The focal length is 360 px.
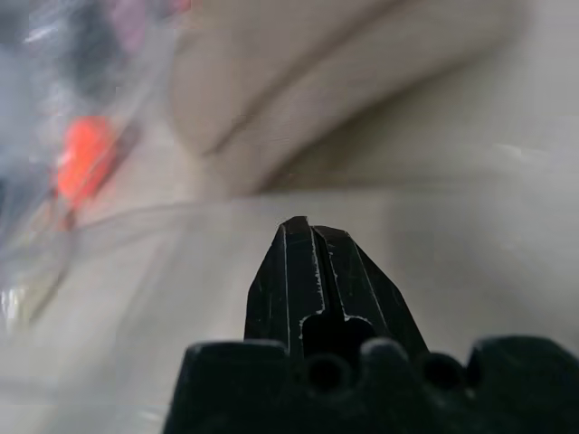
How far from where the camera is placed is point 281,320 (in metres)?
0.06

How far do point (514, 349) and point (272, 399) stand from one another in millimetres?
40

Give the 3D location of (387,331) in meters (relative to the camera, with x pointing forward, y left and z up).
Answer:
(0.060, -0.017, -0.020)

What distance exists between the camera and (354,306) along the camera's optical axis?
6.4 cm

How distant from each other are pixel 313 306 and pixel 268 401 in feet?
0.06

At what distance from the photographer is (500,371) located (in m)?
0.05

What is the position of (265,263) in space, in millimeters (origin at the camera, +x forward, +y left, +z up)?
(75, 4, -10)

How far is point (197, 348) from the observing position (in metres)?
0.06

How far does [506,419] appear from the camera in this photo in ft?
0.16

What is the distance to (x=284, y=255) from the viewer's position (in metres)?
0.07

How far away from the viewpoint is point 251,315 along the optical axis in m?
0.07

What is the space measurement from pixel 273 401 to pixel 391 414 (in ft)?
0.05

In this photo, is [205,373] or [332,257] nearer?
[205,373]

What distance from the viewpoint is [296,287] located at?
6.7 cm

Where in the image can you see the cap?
[317,81]
